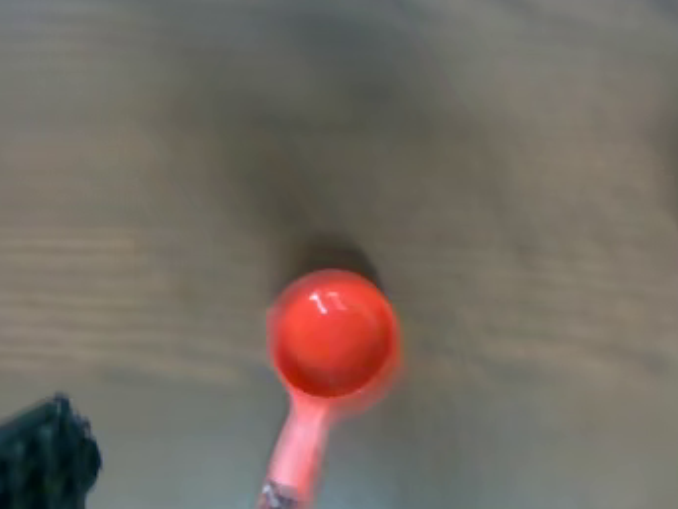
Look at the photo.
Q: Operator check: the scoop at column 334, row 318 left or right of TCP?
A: left
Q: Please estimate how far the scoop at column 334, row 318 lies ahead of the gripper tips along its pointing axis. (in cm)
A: 21.0
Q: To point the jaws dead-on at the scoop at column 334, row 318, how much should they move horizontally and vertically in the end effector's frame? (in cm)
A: left: 3.3, down: 12.4
